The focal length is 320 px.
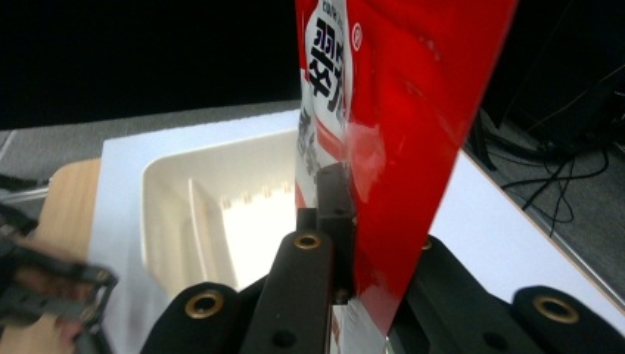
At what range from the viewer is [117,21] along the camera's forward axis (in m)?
0.91

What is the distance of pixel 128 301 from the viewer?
1.006 ft

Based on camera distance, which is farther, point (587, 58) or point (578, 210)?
point (578, 210)

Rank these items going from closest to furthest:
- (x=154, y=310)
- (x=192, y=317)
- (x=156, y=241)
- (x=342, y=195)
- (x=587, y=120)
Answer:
(x=192, y=317) → (x=342, y=195) → (x=156, y=241) → (x=154, y=310) → (x=587, y=120)

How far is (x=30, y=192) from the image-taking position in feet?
3.84

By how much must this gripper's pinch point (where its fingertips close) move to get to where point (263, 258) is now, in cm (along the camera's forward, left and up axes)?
(22.9, 6.0, -7.9)

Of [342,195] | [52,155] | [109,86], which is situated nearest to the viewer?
[342,195]

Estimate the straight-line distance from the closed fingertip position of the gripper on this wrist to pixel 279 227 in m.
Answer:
0.27

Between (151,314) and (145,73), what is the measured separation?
0.95 meters

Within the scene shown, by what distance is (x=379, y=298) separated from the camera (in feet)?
0.24

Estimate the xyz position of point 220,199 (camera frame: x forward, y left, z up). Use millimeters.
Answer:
(379, 107, -26)

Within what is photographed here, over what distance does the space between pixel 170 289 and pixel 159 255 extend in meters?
0.03

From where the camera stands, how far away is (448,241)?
1.199ft

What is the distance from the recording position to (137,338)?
0.933ft

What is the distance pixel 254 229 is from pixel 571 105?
134.6 cm

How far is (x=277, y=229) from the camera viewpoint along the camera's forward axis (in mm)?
367

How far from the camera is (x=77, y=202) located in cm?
40.9

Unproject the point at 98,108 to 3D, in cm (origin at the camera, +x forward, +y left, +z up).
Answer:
(106.5, 71.5, 23.2)

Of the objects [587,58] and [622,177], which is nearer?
[587,58]

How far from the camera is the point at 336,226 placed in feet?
0.26

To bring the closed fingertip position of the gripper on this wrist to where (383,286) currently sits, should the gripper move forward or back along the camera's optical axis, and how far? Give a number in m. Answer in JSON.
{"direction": "back", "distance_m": 0.043}

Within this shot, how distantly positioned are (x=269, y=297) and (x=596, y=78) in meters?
1.46

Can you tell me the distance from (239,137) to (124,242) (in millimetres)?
210

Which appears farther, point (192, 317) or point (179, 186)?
point (179, 186)

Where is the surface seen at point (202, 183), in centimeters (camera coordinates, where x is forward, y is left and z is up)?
(35.4, 12.0, -0.7)

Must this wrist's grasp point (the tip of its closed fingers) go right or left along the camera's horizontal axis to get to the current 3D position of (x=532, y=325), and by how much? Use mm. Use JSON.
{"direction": "right", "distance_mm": 28}

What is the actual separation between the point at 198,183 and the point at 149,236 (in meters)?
0.10
